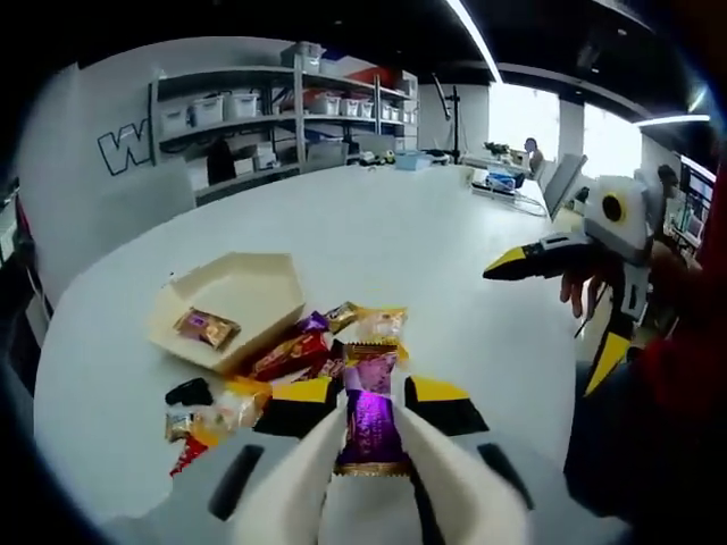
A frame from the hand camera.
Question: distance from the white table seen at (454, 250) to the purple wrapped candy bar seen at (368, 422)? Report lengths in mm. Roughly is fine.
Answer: 351

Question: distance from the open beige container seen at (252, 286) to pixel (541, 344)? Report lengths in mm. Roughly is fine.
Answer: 367

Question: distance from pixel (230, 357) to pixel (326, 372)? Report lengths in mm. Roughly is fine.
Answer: 85

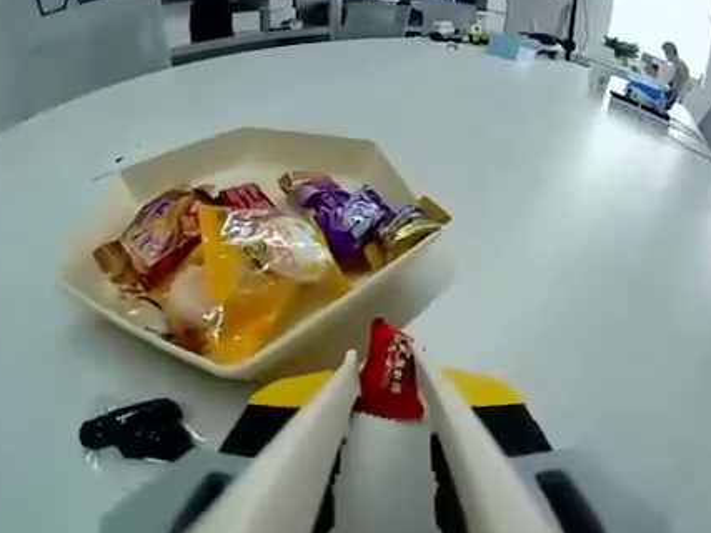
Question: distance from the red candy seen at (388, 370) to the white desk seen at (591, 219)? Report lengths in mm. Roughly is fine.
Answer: 217

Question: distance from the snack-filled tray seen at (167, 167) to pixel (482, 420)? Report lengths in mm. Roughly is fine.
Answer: 250

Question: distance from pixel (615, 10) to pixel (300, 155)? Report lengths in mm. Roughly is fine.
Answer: 5791

